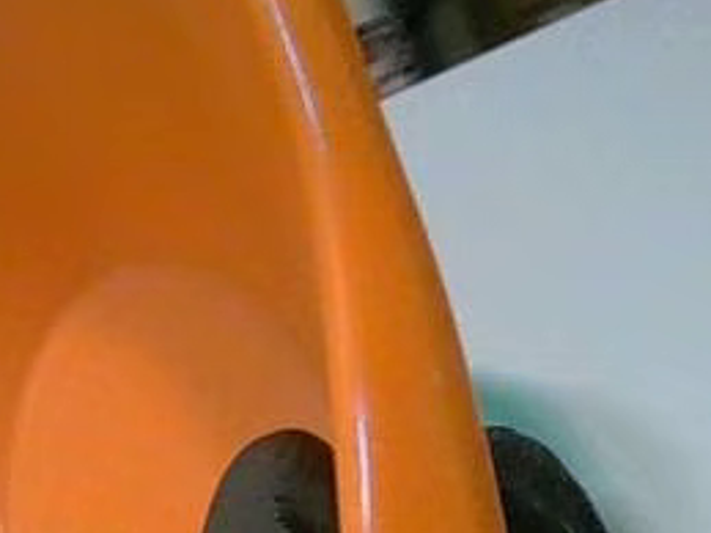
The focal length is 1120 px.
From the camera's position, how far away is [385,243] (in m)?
0.064

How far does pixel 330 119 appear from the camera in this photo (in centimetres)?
6.6

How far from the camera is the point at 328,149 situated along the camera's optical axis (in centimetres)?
6.5

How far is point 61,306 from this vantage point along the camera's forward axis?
0.157 m

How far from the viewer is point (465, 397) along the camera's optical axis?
0.063 m

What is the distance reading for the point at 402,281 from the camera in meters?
0.063

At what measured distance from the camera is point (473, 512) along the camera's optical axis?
6.0cm

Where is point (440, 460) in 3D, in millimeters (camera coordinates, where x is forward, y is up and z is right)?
(60, -11, 5)

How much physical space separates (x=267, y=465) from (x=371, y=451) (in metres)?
0.019

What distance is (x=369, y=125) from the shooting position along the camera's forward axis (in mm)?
66

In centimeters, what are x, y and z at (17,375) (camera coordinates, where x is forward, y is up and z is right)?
(16.4, -1.6, -5.1)

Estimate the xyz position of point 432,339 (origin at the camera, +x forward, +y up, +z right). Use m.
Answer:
(0.063, -0.004, 0.004)

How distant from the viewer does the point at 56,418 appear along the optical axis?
0.160 metres
